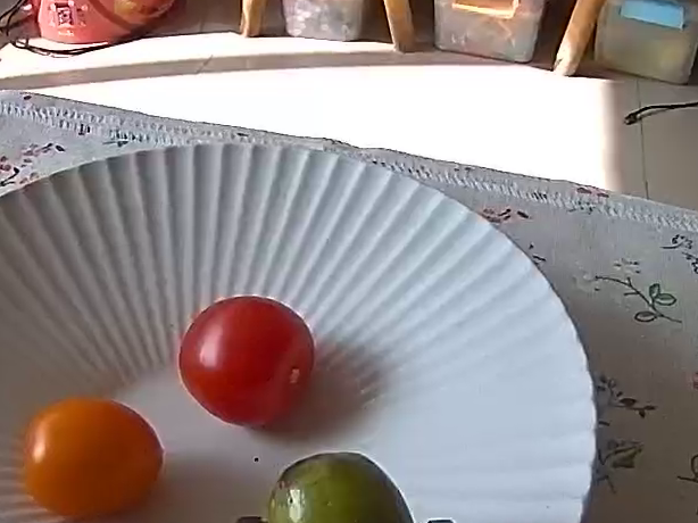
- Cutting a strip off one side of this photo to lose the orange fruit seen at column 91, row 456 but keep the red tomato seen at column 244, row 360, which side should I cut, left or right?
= left
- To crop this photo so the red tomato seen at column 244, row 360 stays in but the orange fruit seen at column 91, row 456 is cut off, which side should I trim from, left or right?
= left
